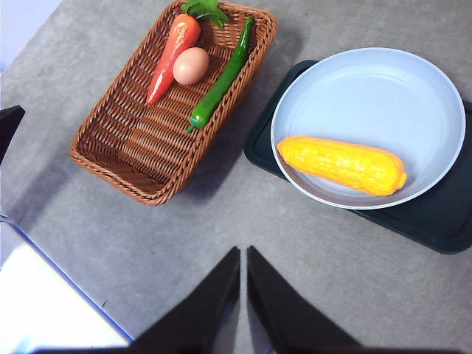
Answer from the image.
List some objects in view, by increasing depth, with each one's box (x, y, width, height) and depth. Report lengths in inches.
yellow toy corn: [277, 136, 130, 60]; 12.7 in
black tray: [245, 60, 227, 194]; 12.9 in
light blue plate: [271, 48, 194, 161]; 15.0 in
green chili pepper: [185, 17, 69, 116]; 16.6 in
brown egg: [173, 47, 36, 38]; 18.2 in
red chili pepper: [147, 14, 54, 91]; 18.5 in
brown wicker basket: [71, 0, 206, 206]; 18.7 in

